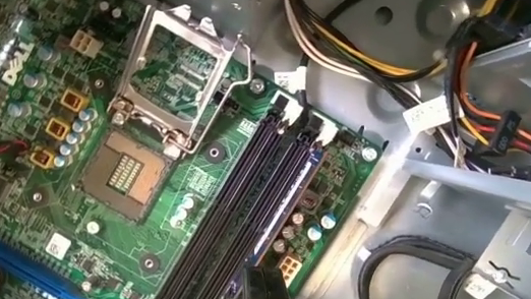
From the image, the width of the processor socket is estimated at 0.039 metres.
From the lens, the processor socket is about 0.226 metres away.
